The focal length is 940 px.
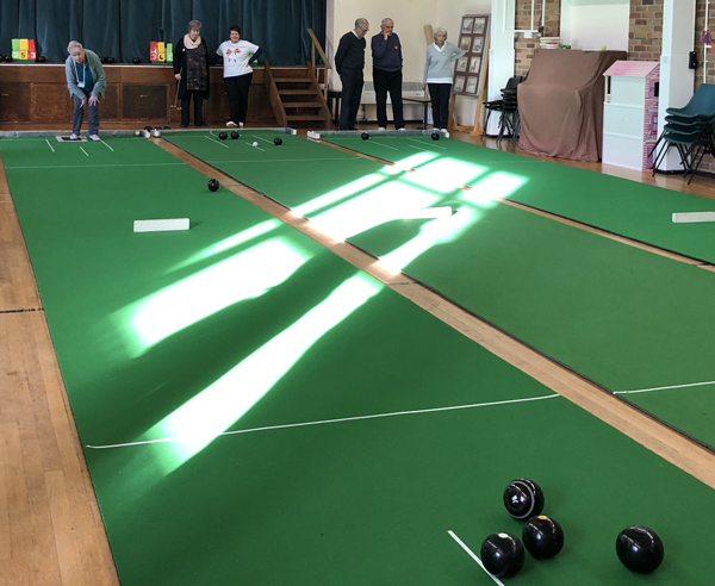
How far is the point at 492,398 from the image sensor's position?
3.26m

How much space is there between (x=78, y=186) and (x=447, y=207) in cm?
318

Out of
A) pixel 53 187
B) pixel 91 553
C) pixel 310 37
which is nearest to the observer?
pixel 91 553

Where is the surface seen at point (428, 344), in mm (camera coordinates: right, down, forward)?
(290, 212, 3844)

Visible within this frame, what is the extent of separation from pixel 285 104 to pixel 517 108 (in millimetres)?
3809

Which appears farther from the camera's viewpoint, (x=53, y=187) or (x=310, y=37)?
(x=310, y=37)

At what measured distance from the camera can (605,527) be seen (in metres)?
2.39

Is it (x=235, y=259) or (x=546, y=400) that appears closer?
(x=546, y=400)

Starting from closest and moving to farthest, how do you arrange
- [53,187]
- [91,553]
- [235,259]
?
[91,553]
[235,259]
[53,187]

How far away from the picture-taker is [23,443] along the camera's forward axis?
2.86m

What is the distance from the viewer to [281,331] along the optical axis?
401cm

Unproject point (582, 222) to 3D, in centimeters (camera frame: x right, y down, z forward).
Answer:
(158, -50, 658)

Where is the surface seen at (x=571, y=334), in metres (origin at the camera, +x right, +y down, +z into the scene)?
(0.90, 0.17, 3.97)

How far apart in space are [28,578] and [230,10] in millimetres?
13281

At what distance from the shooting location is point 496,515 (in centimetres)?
245

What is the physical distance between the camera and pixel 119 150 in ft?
34.1

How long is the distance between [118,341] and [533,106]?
8308 mm

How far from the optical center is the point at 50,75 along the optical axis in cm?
1330

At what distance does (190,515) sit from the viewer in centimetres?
244

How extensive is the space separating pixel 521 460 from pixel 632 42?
8326 mm

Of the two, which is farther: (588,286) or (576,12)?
(576,12)

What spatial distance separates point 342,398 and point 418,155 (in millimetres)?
7402

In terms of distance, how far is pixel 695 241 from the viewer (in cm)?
591
